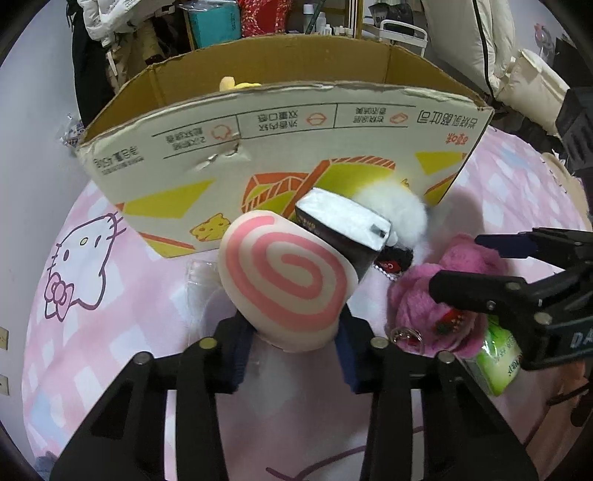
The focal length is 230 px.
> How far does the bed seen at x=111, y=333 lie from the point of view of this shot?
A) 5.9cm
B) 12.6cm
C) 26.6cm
B) 12.6cm
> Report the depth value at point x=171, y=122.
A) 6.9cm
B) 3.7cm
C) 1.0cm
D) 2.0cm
A) 6.9cm
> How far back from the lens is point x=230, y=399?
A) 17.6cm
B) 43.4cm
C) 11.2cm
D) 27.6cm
C) 11.2cm
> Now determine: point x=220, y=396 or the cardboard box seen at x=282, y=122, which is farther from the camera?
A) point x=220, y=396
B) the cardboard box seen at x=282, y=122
A) point x=220, y=396
